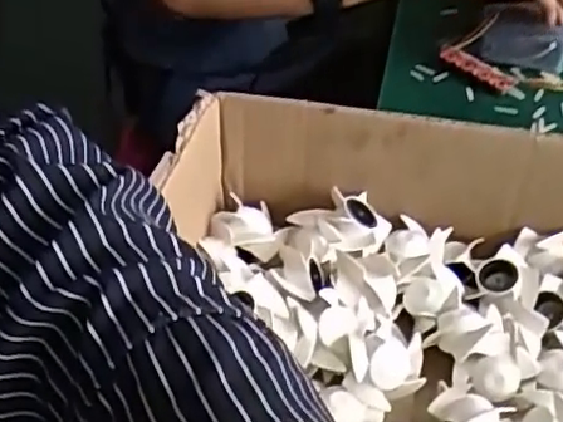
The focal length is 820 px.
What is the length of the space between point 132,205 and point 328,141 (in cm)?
22.9

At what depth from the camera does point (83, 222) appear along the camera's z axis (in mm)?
246

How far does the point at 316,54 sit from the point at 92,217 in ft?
2.32

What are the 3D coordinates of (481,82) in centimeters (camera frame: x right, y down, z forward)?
(18.0, -11.6, 72.6)

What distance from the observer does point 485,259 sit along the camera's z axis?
492 mm

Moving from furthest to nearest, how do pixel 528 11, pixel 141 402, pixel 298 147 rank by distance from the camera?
pixel 528 11 > pixel 298 147 > pixel 141 402

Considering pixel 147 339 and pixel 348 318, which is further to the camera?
pixel 348 318

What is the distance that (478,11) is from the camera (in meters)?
0.82

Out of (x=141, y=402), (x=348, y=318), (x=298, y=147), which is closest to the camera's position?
(x=141, y=402)

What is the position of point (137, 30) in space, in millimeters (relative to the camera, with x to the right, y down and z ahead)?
(-168, -211, 962)

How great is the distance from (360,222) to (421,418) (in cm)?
11.5

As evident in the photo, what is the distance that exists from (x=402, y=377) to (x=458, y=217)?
117 millimetres

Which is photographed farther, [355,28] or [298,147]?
[355,28]

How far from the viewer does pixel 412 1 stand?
79.2cm

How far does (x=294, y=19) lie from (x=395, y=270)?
1.200ft

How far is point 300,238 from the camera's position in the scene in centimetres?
49.5

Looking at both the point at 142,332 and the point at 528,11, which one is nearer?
the point at 142,332

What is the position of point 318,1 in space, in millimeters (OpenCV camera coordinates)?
(33, -186, 726)

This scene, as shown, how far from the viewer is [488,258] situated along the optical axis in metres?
0.49

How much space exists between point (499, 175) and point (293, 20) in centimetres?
35.1

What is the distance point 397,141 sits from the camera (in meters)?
0.48

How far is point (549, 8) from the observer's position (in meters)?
0.71

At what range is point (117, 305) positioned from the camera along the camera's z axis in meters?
0.23
